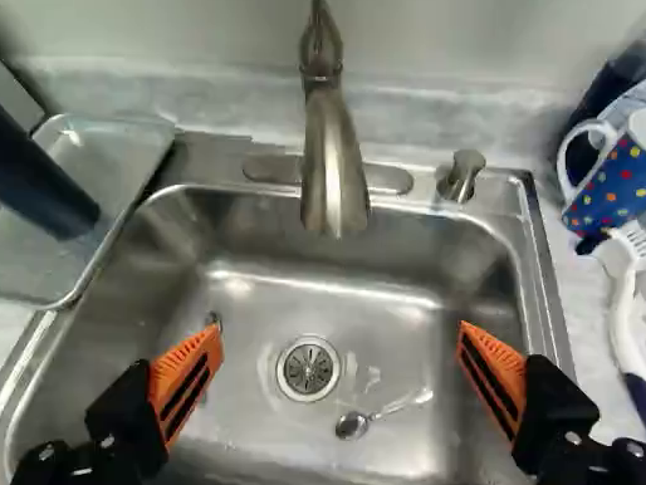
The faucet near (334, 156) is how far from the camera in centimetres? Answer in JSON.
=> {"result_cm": 20.5}
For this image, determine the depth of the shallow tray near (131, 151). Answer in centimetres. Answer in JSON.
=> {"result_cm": 51.2}
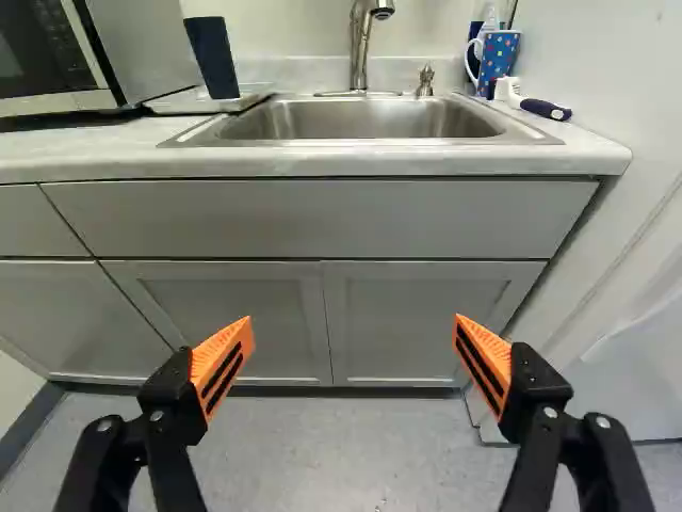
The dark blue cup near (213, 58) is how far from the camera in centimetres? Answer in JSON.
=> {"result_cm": 57.7}
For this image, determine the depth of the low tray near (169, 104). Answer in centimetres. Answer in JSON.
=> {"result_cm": 56.2}
